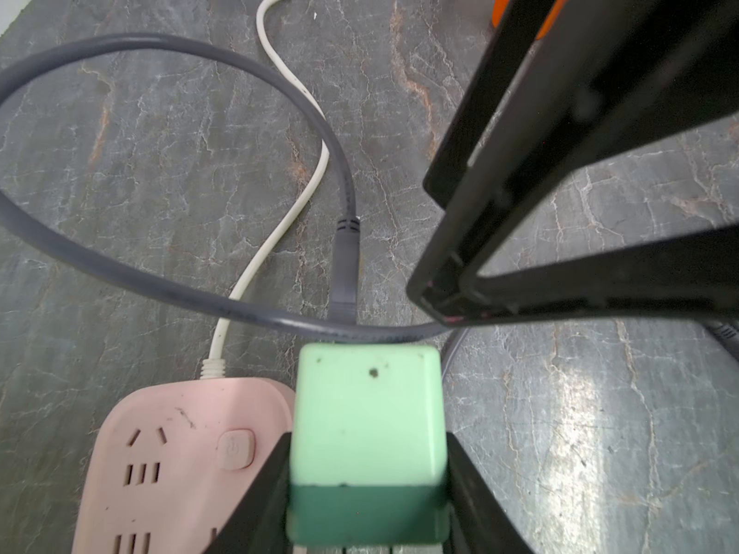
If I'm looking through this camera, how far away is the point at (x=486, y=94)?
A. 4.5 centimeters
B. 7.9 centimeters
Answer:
B
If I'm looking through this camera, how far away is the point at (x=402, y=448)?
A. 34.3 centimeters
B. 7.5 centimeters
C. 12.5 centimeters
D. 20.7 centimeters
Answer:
B
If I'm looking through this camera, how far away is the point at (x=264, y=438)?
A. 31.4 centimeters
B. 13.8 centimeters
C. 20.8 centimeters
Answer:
B
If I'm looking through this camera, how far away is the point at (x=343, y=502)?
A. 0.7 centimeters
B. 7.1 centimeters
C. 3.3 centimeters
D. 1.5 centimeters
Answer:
B
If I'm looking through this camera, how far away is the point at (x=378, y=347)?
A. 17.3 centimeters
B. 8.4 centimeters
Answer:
B
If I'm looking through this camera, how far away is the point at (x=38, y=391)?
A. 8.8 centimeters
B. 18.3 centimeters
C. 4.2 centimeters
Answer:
B
